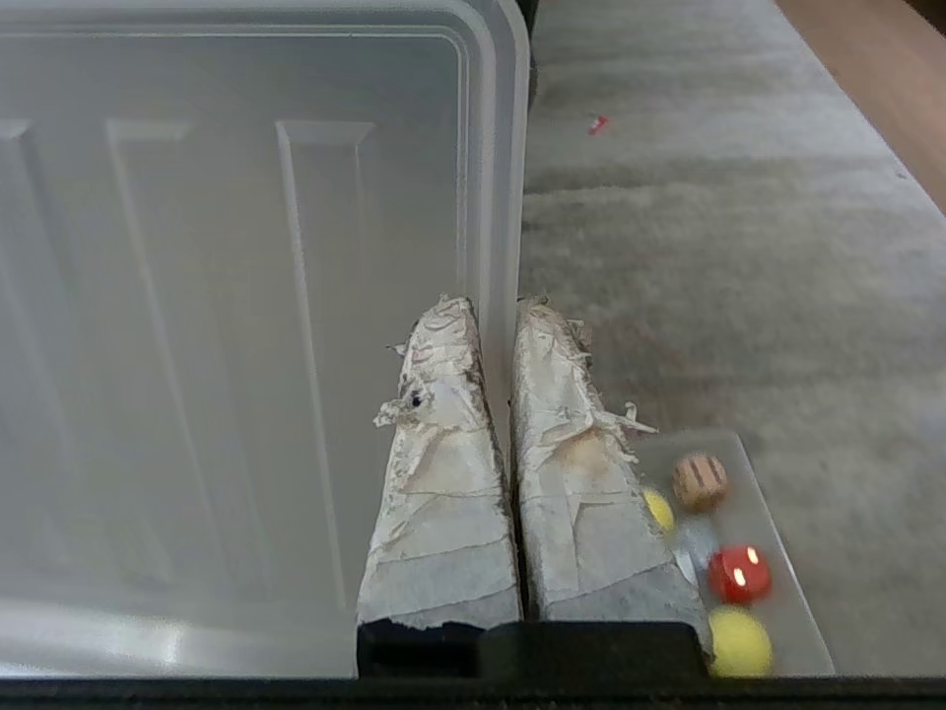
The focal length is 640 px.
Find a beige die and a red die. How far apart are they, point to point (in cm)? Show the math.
Beige die: pixel (700, 480), depth ≈ 71.6 cm
Red die: pixel (739, 574), depth ≈ 65.5 cm
Offset across the image ≈ 8.7 cm
Depth offset = 71.6 − 65.5 = 6.1 cm
Straight-line distance = √(offset across the image² + depth offset²) = √(8.7² + 6.1²) = 10.6 cm
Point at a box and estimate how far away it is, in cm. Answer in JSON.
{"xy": [791, 601], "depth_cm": 63.0}
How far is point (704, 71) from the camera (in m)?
1.352
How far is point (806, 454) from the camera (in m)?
0.791
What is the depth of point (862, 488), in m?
0.763
